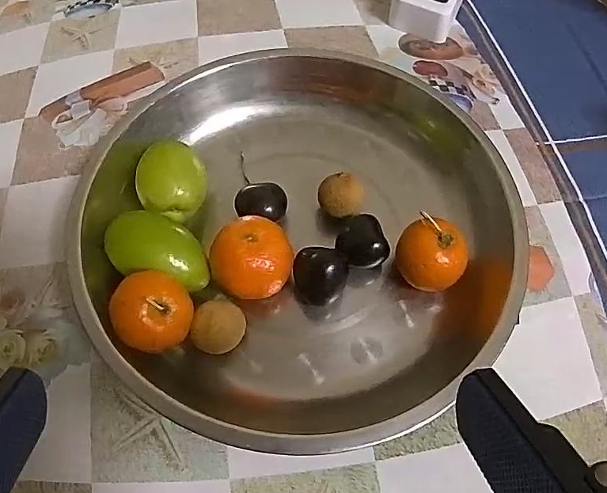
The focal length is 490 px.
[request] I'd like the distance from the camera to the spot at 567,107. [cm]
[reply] 32.7 centimeters.
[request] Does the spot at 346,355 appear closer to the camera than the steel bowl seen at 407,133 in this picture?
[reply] Yes.
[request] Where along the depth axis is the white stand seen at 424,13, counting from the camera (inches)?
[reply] 13.3 inches.
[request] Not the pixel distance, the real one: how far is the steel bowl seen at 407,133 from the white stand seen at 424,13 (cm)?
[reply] 12.2 centimeters.
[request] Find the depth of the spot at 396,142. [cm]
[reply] 29.5 centimeters.
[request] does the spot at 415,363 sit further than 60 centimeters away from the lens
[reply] No.
